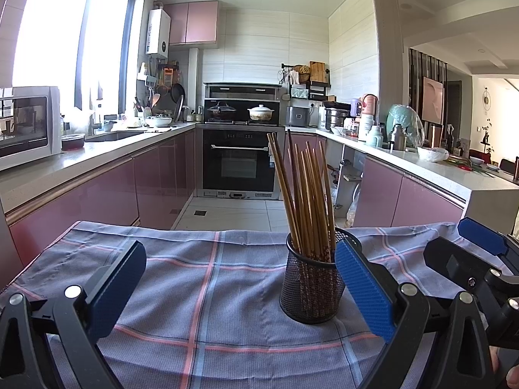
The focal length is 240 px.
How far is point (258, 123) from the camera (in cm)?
249.4
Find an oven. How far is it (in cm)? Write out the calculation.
Position in the image: (234, 164)
Opposite edges: (238, 197), (240, 125)
Span in pixels = sqrt((240 - 238)**2 + (197 - 125)**2) = 72 px
Actual span ~ 78.1 cm
Distance = focal length * actual span / span in pixels = 240 * 78.1 / 72 = 260.3 cm
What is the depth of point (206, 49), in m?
2.665
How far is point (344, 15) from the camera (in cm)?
198.6
